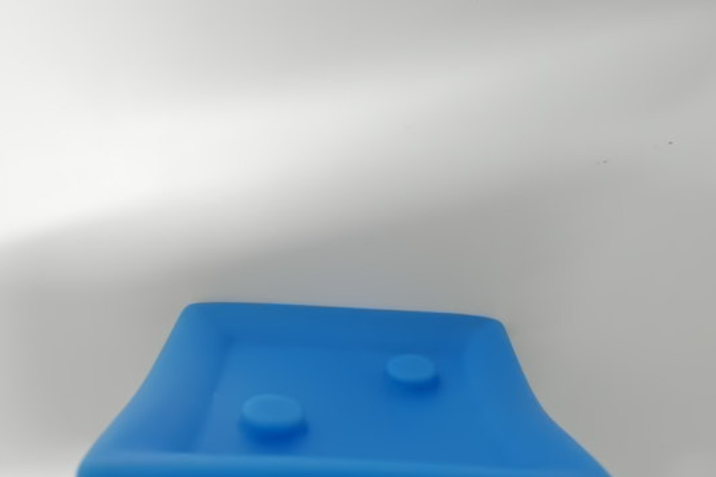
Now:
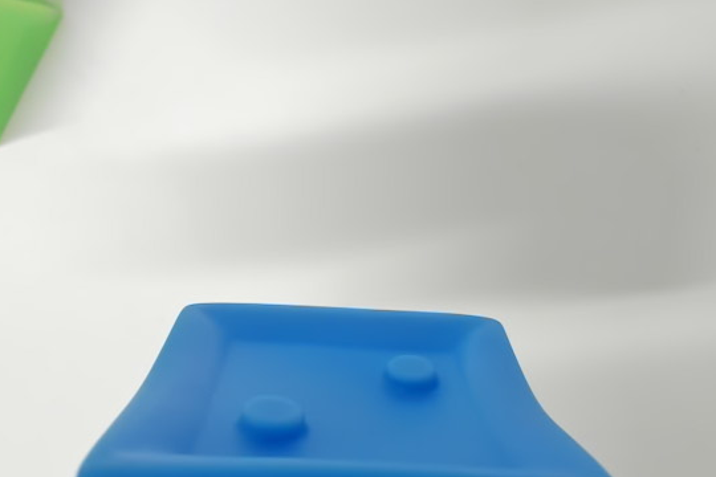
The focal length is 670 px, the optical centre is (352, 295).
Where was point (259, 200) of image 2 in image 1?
[60, 289]
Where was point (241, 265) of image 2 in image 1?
[48, 421]
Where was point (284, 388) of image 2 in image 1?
moved
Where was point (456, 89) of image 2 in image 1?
[459, 9]
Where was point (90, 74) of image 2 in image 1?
out of view
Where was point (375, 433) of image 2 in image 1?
moved
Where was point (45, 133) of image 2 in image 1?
out of view
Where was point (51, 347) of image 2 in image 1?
out of view
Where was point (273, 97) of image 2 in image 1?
[52, 65]
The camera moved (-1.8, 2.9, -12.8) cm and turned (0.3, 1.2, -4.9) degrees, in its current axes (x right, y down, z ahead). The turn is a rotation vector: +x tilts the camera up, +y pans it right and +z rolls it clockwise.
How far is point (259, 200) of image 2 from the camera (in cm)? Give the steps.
In image 1: (60, 289)
Lens distortion: small
With the camera's turn undone = (60, 289) rotated by (-0.3, -1.2, 4.9) degrees = (45, 267)
Shift in x = 45 - 259 = -214 px
Pixels from centre = 45 - 352 = -307 px
Depth = (focal length * move right - pixels from centre * move ahead) / shift = (670 * (-1.8) - (-307) * (-12.8)) / (-214) = (-1206 - 3929.6) / (-214) = -5135.6 / (-214) = 24.0 cm
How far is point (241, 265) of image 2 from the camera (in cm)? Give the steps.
In image 1: (48, 421)
Lens distortion: small
With the camera's turn undone = (48, 421) rotated by (-0.3, -1.2, 4.9) degrees = (21, 399)
Shift in x = 21 - 241 = -220 px
Pixels from centre = 21 - 352 = -331 px
Depth = (focal length * move right - pixels from centre * move ahead) / shift = (670 * (-1.8) - (-331) * (-12.8)) / (-220) = (-1206 - 4236.8) / (-220) = -5442.8 / (-220) = 24.7 cm
